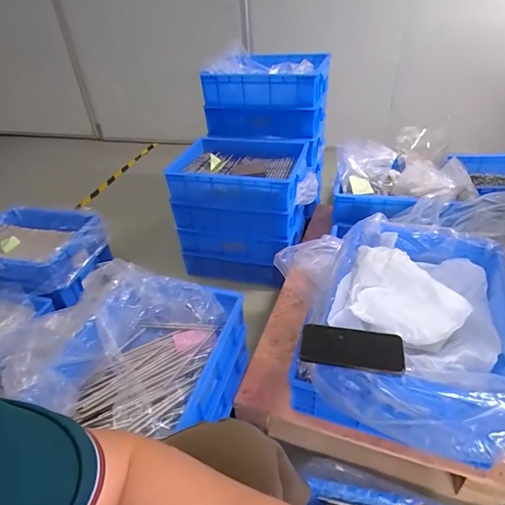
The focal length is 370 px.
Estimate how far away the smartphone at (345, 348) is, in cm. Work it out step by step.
Opposite edges: (300, 342), (404, 356)
True size parallel to the image plane ≈ 17.2 cm
Apparent size = √((404 − 300)² + (356 − 342)²) = 105 px
Depth = focal length × true size / apparent size = 370 × 17.2 / 105 = 60.6 cm
